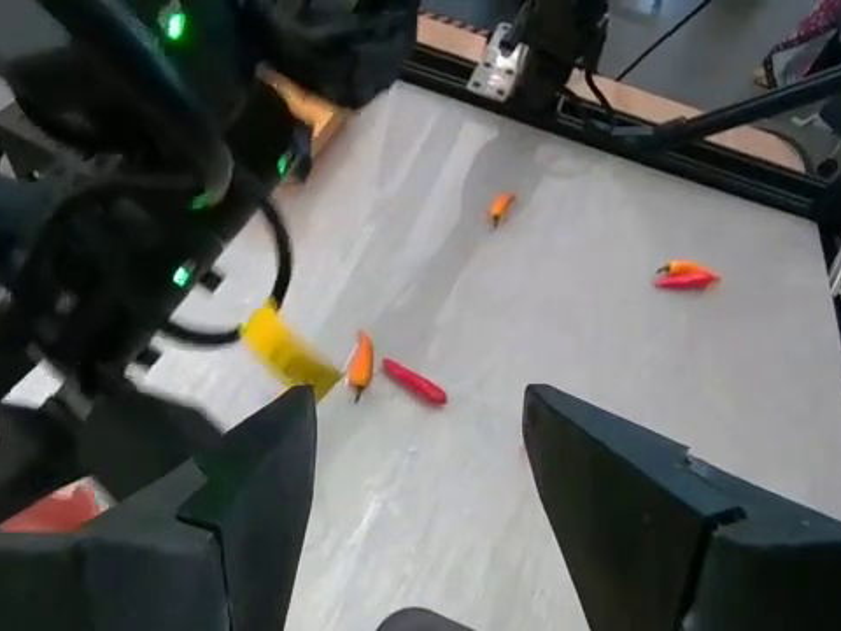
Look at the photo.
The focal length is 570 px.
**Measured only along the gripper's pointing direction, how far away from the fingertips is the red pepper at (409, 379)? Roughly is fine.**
Estimated 0.31 m.

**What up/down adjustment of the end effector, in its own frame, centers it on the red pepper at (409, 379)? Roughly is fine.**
Move the gripper 0.14 m down.

